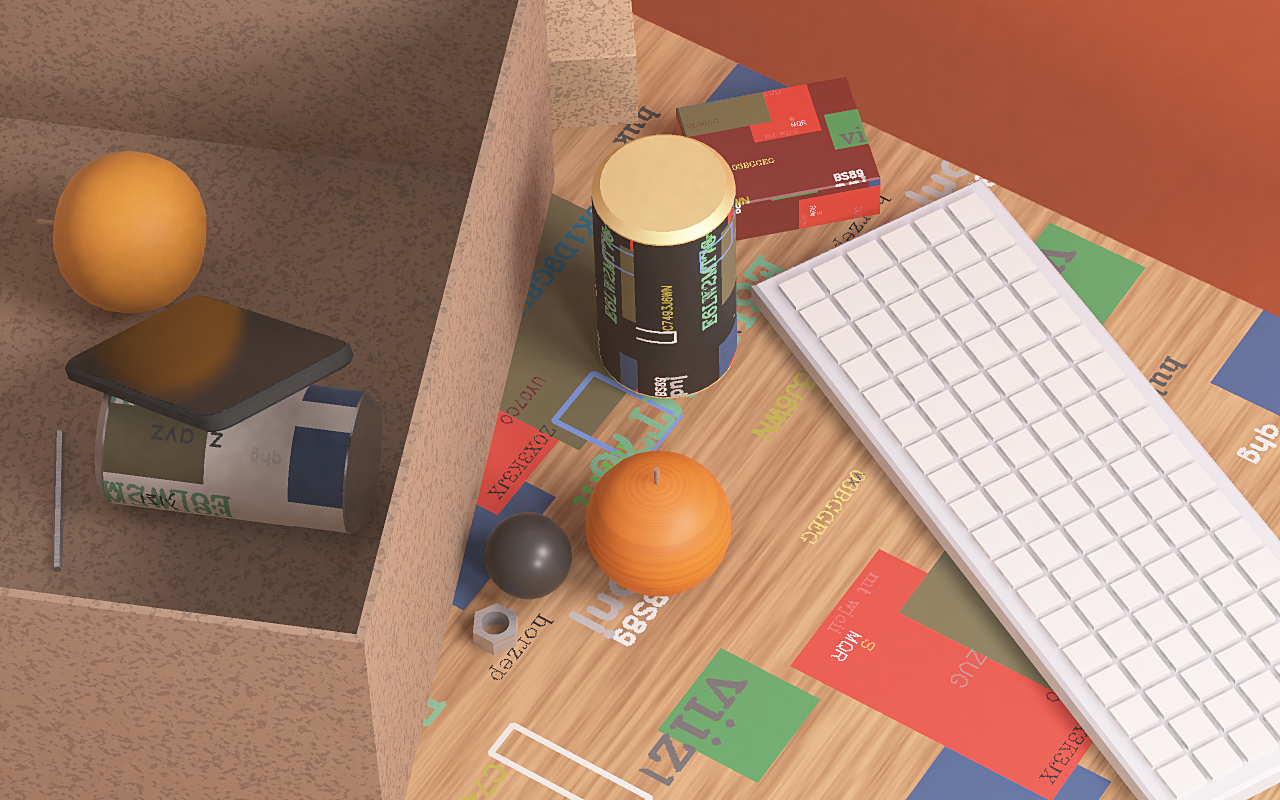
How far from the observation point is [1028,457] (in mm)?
2326

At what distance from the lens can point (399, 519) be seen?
6.992 feet

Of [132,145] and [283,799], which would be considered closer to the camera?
[283,799]

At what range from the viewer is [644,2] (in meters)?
3.00

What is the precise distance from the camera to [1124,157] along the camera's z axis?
9.301 feet

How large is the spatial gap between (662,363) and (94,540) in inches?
10.89

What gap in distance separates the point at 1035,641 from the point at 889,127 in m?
0.73

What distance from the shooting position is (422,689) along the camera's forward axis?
224.9 centimetres

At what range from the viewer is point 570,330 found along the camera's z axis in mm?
2399

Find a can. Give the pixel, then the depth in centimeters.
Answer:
(249,461), 228.1 centimeters

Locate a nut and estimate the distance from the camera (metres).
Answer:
(493,618), 2.291 metres

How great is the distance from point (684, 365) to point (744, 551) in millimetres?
96

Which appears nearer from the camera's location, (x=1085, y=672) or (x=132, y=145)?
(x=1085, y=672)

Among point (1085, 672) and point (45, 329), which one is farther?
point (45, 329)

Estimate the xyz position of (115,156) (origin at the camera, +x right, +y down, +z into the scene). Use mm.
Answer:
(-248, -115, 2375)

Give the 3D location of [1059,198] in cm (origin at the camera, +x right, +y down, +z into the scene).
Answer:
(24.2, -11.6, 289.6)

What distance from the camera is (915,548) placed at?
2316 millimetres

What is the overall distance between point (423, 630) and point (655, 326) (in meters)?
0.20

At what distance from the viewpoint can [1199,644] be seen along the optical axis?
226.3 cm
